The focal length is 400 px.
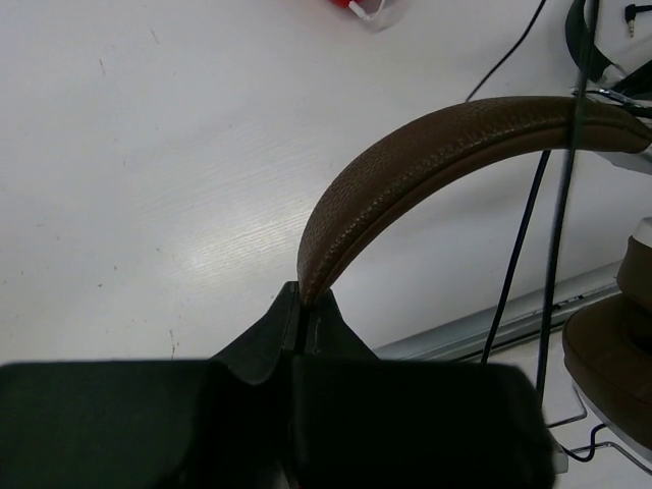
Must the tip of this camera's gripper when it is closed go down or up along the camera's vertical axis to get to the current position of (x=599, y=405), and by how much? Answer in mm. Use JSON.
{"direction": "down", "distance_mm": 45}

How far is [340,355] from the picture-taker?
8.3cm

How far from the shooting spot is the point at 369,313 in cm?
40.0

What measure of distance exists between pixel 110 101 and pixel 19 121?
0.104m

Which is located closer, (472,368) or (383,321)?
(472,368)

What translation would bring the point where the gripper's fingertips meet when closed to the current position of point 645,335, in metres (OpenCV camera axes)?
(0.131, 0.018, 0.006)

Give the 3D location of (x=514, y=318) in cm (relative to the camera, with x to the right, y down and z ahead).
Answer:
(18.5, 6.9, 38.9)

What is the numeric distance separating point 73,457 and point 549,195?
0.426 m

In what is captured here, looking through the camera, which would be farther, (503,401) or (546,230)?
(546,230)

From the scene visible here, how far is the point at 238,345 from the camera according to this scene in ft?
0.292

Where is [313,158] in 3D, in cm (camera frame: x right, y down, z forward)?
(-1.3, -8.9, 39.8)

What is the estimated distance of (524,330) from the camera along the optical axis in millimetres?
388

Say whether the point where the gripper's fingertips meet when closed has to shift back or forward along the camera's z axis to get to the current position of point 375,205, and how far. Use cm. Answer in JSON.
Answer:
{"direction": "back", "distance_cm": 4.7}

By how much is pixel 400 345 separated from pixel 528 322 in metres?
0.126

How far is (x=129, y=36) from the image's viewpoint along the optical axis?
1.342 ft

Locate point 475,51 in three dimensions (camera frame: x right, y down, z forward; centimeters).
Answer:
(14.3, -18.9, 38.1)

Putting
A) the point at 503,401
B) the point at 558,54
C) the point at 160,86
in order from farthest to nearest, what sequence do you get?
the point at 160,86 → the point at 558,54 → the point at 503,401

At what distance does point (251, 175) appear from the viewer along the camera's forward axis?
1.326ft

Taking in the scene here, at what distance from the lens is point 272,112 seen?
1.312 ft

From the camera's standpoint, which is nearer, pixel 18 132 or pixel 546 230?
pixel 546 230

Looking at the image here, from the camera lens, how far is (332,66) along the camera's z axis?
393 millimetres

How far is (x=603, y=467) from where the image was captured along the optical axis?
37.9 centimetres

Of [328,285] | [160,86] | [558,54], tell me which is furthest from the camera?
[160,86]

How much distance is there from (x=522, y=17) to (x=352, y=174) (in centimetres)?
37.3

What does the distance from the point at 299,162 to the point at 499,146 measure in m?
0.313

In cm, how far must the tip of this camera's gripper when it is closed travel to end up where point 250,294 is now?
27.1

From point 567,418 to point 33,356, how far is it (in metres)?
0.556
